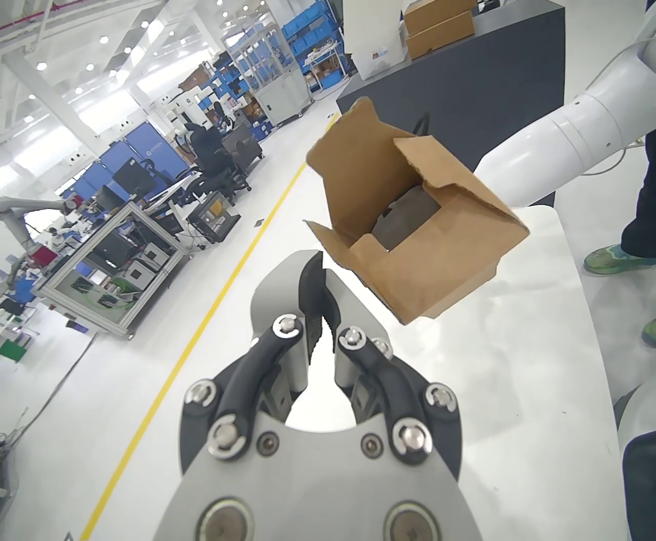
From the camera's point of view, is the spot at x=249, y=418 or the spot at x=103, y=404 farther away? the spot at x=103, y=404
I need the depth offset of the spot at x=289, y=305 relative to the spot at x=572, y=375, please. about -20.3 centimeters
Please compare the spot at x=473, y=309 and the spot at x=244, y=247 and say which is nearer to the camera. the spot at x=473, y=309
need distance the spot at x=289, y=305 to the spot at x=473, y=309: about 43.6 centimeters
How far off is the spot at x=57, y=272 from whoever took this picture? about 205.6 centimeters
